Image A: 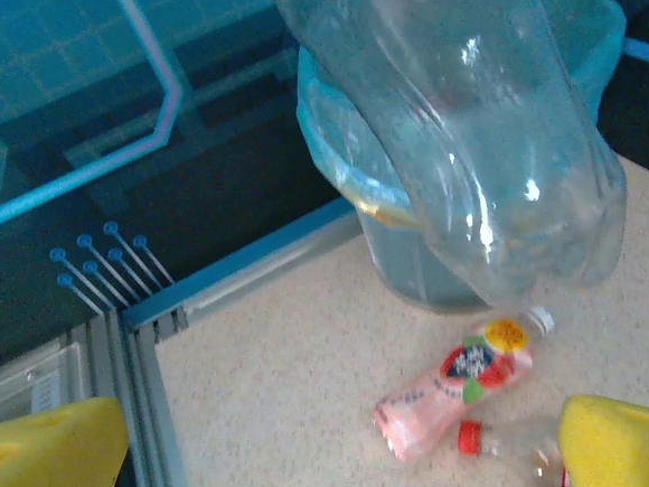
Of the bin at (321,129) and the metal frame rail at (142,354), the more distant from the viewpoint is the metal frame rail.
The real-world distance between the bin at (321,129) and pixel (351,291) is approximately 10.4 in.
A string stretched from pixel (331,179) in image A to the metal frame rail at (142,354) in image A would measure 15.7 in.
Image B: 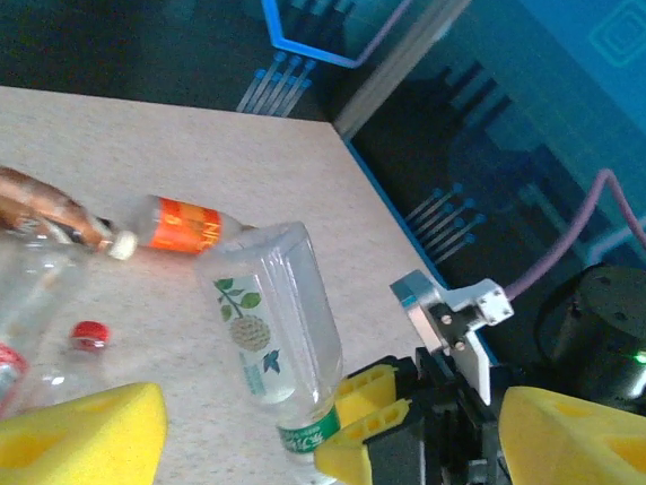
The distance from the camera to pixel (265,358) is 9.3 in.
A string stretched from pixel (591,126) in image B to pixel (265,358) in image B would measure 26.9 in.
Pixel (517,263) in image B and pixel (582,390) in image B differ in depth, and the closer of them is pixel (582,390) in image B.
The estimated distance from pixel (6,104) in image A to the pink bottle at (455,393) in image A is 20.7 in.
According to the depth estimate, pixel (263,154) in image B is 29.8 in from the camera.
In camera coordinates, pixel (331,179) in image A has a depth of 15.0 in.
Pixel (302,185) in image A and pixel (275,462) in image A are 15.3 in apart.
